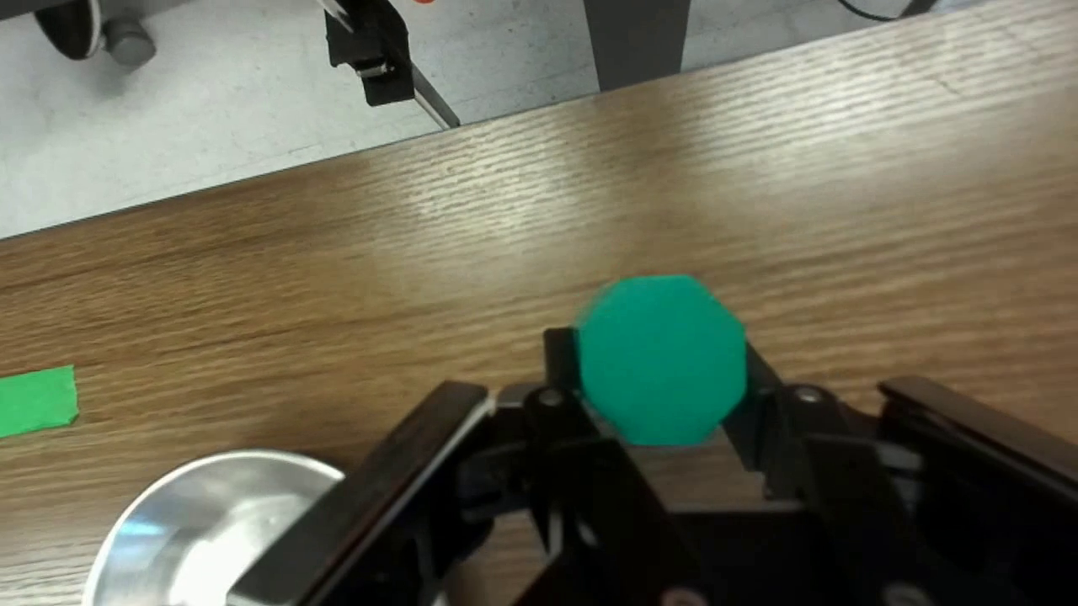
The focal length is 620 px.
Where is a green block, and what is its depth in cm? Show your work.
Location: (662, 359)
Endpoints: (659, 276), (664, 445)
Size in pixels = sqrt((664 - 659)**2 + (445 - 276)**2) = 169 px
Real size ~ 3.8 cm
Distance = focal length * real size / size in pixels = 620 * 3.8 / 169 = 13.9 cm
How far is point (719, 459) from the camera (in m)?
0.214
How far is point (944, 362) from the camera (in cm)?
20.6
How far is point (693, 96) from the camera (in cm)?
22.3
